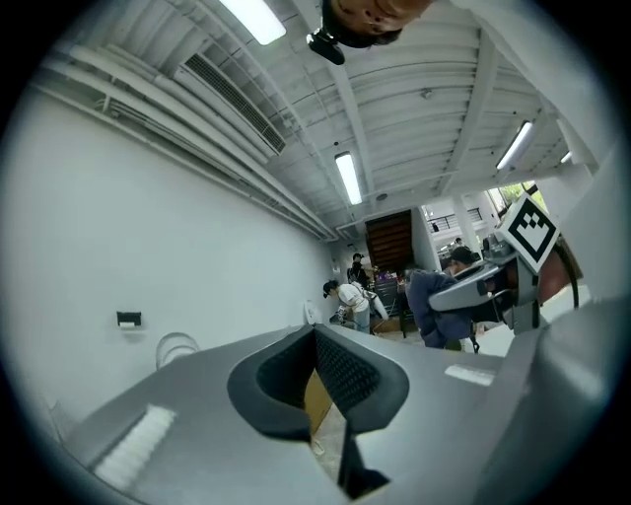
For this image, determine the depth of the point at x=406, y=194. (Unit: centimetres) approx. 283.8 centimetres
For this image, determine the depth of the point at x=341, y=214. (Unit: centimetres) approx. 340.4 centimetres
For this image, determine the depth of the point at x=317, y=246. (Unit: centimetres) approx. 380.4 centimetres
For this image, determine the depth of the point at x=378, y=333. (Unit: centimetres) approx. 267.1 centimetres
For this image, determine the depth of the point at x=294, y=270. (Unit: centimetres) approx. 252.5 centimetres
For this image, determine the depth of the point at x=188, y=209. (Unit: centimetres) approx. 109.4 centimetres
